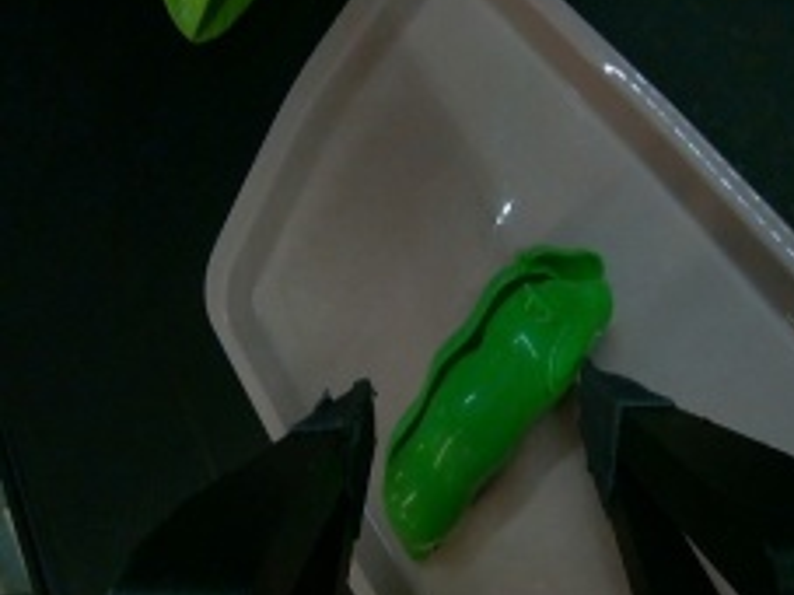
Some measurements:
In the comparison between the pea at (498,400) and the plate at (365,99), the closer to the camera is the pea.
From the image, the width of the pea at (498,400) is estimated at 1 inch.
The straight-line distance between the plate at (365,99) and the pea at (498,400) is 4 inches.
